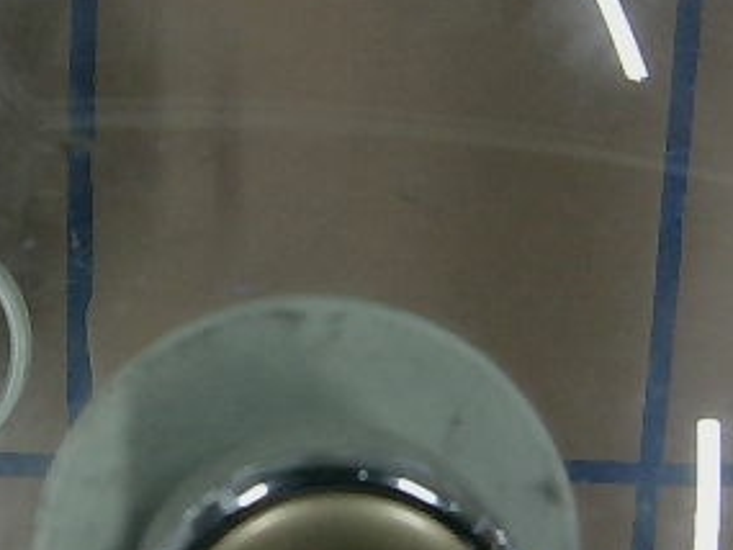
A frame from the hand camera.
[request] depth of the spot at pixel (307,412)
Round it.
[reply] Around 0.16 m.
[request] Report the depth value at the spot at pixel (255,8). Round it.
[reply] Around 0.45 m.
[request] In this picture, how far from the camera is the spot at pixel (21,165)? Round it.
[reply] Around 0.45 m.
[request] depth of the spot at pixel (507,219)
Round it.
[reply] Around 0.48 m.
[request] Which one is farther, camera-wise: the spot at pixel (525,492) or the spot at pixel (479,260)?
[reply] The spot at pixel (479,260).
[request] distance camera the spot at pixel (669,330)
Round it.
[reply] Around 0.50 m.
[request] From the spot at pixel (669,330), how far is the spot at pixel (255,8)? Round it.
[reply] Around 0.21 m.
